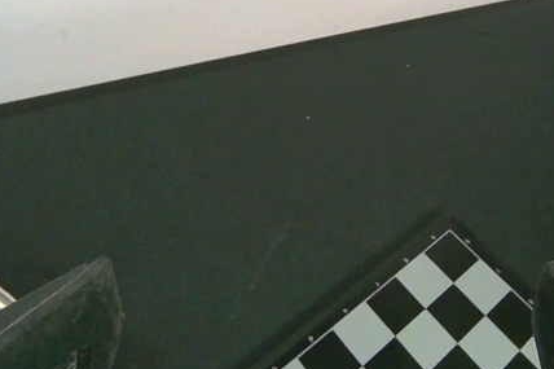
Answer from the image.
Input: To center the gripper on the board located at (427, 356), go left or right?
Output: My answer: right.
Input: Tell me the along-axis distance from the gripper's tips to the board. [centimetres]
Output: 17.3cm from the fingertips.
